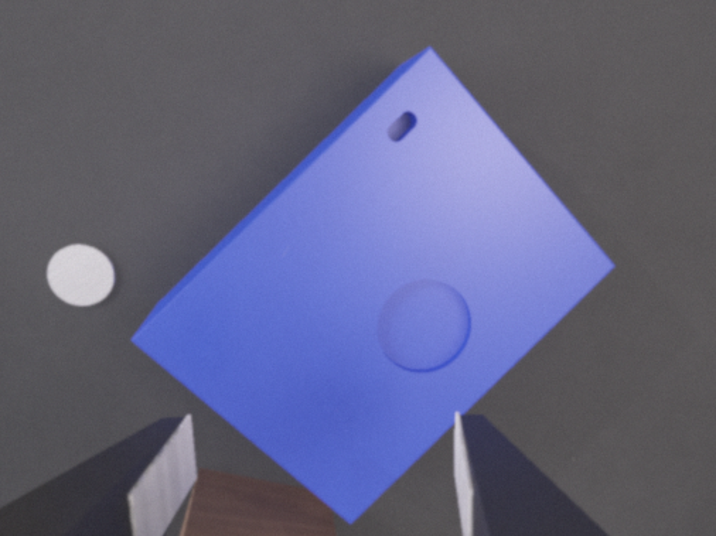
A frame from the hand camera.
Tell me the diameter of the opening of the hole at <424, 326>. 31 mm.
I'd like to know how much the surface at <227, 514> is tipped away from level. 90°.
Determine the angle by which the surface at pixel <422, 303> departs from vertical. 90°.
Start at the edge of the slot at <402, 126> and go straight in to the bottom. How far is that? 10 mm.
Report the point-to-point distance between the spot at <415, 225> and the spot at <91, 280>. 119 mm.
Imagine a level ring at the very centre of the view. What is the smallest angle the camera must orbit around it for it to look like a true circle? 12°.
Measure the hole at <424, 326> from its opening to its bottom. 4 mm.
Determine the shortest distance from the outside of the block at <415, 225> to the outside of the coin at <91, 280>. 16 mm.
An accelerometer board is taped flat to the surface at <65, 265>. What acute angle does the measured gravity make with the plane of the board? 90°.
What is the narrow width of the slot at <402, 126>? 6 mm.
